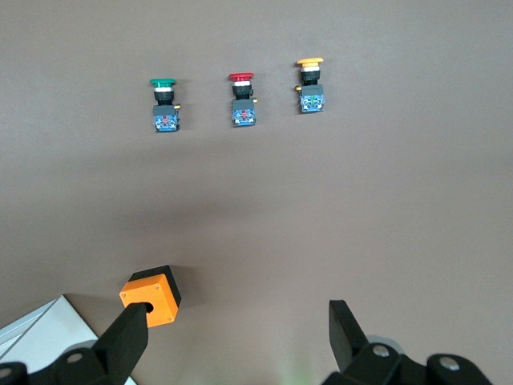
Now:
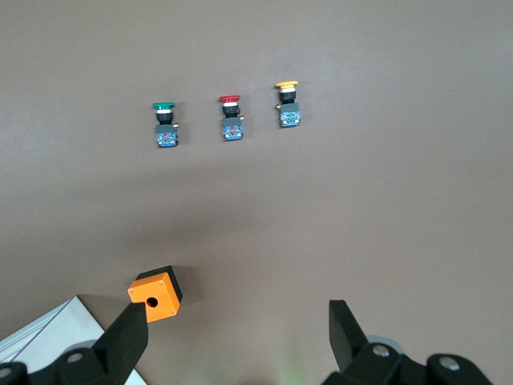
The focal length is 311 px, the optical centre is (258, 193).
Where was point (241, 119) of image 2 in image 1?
[254, 101]
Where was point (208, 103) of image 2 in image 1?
[215, 82]
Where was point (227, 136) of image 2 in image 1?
[237, 122]
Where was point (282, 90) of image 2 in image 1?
[304, 68]
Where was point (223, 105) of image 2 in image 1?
[233, 84]
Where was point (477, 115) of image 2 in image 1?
out of view
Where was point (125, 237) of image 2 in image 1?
[117, 233]
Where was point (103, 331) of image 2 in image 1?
[94, 334]
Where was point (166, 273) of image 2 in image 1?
[163, 275]
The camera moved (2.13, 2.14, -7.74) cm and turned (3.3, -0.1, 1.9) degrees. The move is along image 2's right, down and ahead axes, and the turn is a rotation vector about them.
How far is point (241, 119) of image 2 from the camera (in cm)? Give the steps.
In image 1: (254, 101)
Lens distortion: small
Without the rotation = (254, 101) rotated by (-3.3, 0.1, -1.9) degrees = (252, 120)
Shift in x = 252 − 241 = 11 px
Pixels from centre = 252 − 258 = -6 px
Depth = (focal length × move right − pixels from centre × move ahead) / shift = (311 × 2.13 − (-6) × (-7.74)) / 11 = (662.43 − 46.44) / 11 = 615.99 / 11 = 56.0 cm
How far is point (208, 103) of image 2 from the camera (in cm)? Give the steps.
In image 1: (215, 82)
Lens distortion: small
Without the rotation = (215, 82) rotated by (-3.3, 0.1, -1.9) degrees = (213, 103)
Shift in x = 213 − 208 = 5 px, too small to triangulate
Estimated depth ≈ 56.9 cm
